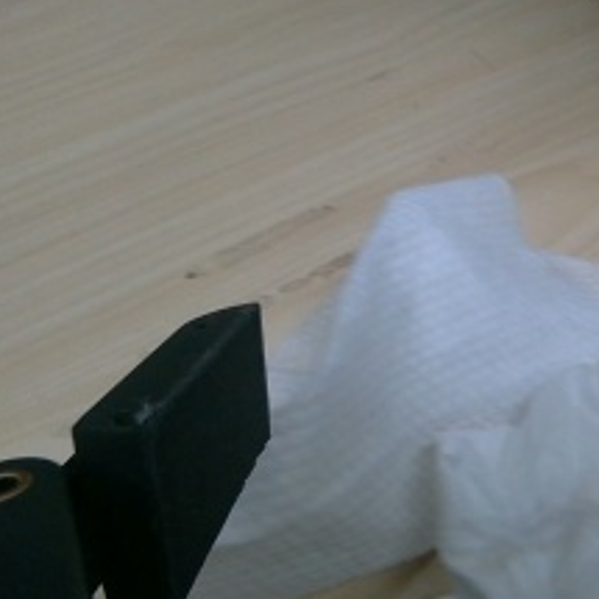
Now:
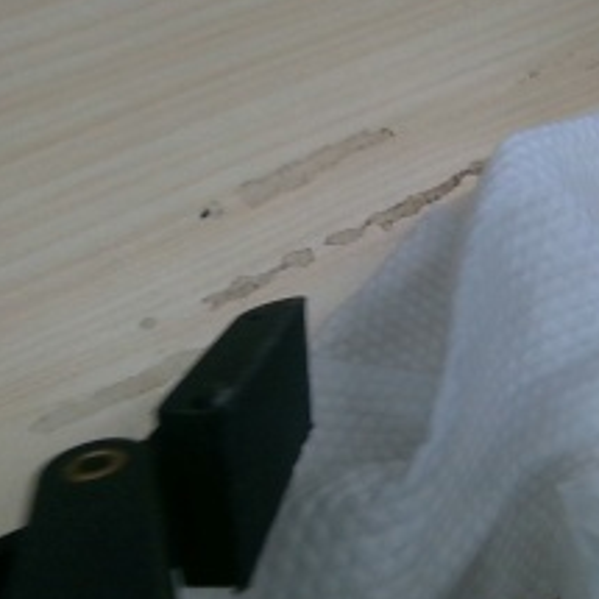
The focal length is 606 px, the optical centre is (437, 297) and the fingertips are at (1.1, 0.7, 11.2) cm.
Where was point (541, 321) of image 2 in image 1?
[420, 319]
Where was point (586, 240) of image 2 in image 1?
[451, 260]
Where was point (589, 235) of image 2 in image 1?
[454, 257]
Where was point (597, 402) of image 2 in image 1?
[472, 379]
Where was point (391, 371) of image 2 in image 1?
[319, 375]
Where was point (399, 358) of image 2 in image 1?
[327, 362]
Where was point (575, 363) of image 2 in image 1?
[450, 349]
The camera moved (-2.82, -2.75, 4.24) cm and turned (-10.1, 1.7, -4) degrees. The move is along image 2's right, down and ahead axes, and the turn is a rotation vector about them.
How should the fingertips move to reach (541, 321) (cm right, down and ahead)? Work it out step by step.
In image 1: (420, 319)
Lens distortion: small
Without the rotation = (420, 319) rotated by (10.1, -1.7, 4) degrees = (404, 210)
Parallax in x = 404 - 541 = -137 px
Pixels from centre = 404 - 437 = -33 px
Depth = (focal length · move right - pixels from centre · move ahead) / parallax = (606 · (-2.82) - (-33) · 4.24) / (-137) = (-1708.92 - (-139.92)) / (-137) = -1569 / (-137) = 11.5 cm
Right of the camera = (x - centre x) · depth / focal length = (541 - 437) · 11.5 / 606 = 2.0 cm
Down from the camera = (y - centre y) · depth / focal length = (321 - 297) · 11.5 / 606 = 0.5 cm
Offset = (right, down, depth) - fingertips = (2.0, 0.5, 11.5) - (1.1, 0.7, 11.2) = (0.9, -0.2, 0.3) cm
Would closing now pinch that exact spot? yes
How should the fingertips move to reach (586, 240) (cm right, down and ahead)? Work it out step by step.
In image 1: (451, 260)
Lens distortion: small
Without the rotation = (451, 260) rotated by (10.1, -1.7, 4) degrees = (440, 151)
Parallax in x = 440 - 586 = -146 px
Pixels from centre = 440 - 437 = 3 px
Depth = (focal length · move right - pixels from centre · move ahead) / parallax = (606 · (-2.82) - 3 · 4.24) / (-146) = (-1708.92 - 12.72) / (-146) = -1721.64 / (-146) = 11.8 cm
Right of the camera = (x - centre x) · depth / focal length = (586 - 437) · 11.8 / 606 = 2.9 cm
Down from the camera = (y - centre y) · depth / focal length = (240 - 297) · 11.8 / 606 = -1.1 cm
Offset = (right, down, depth) - fingertips = (2.9, -1.1, 11.8) - (1.1, 0.7, 11.2) = (1.8, -1.8, 0.6) cm
Would closing now pinch that exact spot? maybe
